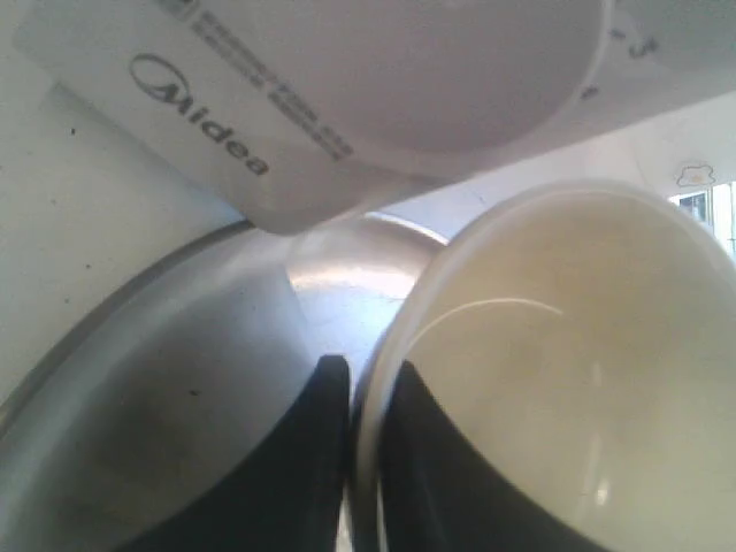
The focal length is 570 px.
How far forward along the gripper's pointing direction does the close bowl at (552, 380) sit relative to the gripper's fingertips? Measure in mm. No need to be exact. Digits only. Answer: 40
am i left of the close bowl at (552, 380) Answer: Yes
